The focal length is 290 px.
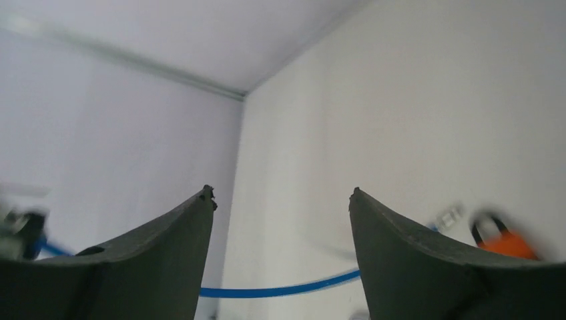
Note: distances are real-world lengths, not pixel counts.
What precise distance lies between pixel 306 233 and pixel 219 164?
49.5cm

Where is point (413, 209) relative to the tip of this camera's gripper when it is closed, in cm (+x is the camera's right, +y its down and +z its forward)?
(16.6, 4.7, 21.9)

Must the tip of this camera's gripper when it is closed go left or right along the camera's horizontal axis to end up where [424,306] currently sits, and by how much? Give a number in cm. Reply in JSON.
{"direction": "right", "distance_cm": 3.5}

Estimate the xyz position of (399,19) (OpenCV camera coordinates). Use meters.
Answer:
(0.180, -0.223, 0.451)

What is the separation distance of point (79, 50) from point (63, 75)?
8.4 cm

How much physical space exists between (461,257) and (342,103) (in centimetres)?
48.7

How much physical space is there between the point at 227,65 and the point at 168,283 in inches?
32.75

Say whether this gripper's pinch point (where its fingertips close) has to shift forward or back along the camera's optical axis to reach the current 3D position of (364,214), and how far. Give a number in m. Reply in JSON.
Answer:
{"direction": "back", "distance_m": 0.034}

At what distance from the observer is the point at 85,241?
0.731 meters

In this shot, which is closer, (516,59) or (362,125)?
(516,59)

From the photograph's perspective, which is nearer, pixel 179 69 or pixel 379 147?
pixel 379 147

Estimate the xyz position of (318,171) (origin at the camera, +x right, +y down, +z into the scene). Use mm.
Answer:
(63, 21, 551)

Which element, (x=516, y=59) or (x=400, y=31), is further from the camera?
(x=400, y=31)

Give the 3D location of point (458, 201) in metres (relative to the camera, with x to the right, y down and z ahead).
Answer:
(0.196, 0.046, 0.323)

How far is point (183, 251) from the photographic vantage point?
9.8 cm

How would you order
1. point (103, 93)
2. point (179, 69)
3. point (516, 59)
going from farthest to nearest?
point (179, 69)
point (103, 93)
point (516, 59)

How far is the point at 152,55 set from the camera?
0.818m

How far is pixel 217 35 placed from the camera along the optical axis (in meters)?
0.712

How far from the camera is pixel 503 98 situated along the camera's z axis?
0.996ft

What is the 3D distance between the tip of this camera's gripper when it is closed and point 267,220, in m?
0.550

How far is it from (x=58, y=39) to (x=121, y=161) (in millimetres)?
361

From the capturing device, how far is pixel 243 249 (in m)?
0.766

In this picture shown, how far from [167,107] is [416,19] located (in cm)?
72.9

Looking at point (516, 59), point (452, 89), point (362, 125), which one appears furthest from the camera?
point (362, 125)

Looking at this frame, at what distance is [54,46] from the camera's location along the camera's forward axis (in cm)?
75.4

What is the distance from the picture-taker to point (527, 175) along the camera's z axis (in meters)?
0.273

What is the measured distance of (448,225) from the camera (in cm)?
32.7
